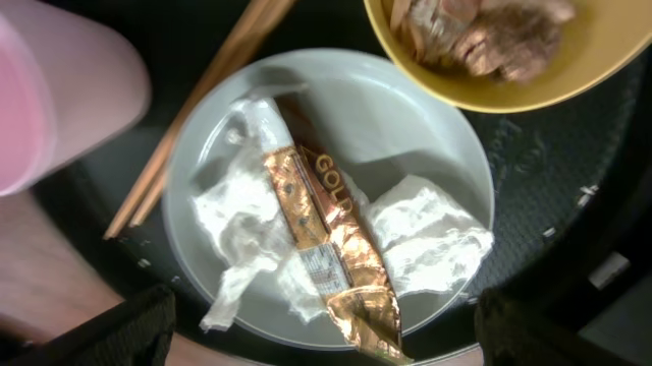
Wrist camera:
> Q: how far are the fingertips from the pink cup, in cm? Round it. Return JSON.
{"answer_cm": 13}
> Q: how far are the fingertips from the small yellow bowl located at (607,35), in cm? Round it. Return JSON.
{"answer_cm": 16}
